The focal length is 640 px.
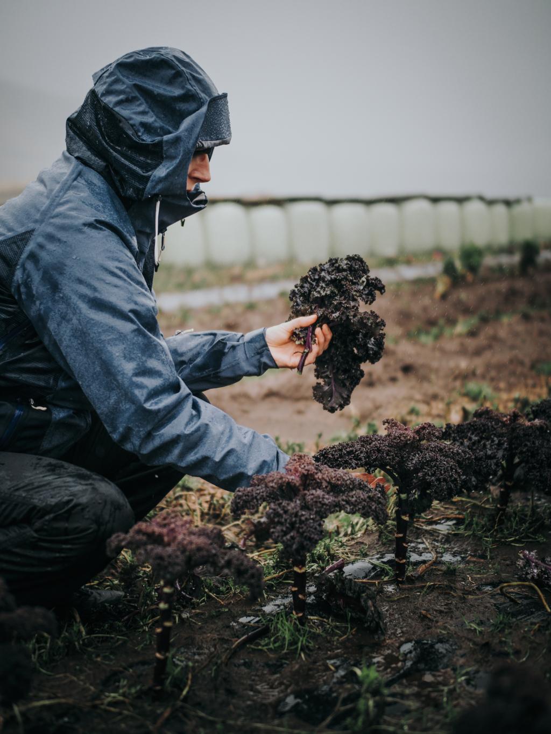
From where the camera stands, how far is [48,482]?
109 inches

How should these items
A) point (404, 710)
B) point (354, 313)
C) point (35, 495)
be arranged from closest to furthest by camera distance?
point (404, 710) → point (35, 495) → point (354, 313)

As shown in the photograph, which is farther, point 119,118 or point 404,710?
point 119,118

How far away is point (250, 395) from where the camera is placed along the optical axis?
670 cm

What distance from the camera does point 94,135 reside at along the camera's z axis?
2902 millimetres

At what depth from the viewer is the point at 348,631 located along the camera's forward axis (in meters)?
2.80

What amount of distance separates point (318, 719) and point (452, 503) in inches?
89.3

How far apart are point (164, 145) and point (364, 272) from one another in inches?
50.2

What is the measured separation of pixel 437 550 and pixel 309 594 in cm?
87

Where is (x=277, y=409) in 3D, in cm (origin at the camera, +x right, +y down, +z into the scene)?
(2, 43, 645)

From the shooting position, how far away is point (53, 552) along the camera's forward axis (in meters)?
2.71

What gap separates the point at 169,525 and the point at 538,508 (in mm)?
2557

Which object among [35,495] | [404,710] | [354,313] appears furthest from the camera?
[354,313]

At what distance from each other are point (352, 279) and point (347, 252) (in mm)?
7804

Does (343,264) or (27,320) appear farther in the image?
(343,264)

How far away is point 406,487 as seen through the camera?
3.12 m

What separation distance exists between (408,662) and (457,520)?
5.10 ft

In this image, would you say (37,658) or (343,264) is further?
(343,264)

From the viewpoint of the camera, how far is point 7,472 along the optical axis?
2.79 m

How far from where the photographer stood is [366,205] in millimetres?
11328

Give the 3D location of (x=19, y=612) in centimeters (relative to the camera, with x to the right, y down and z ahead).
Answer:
(-82, 78, 206)

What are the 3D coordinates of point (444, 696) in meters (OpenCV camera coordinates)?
(0.61, 1.20, 2.33)

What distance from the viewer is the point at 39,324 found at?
8.92ft
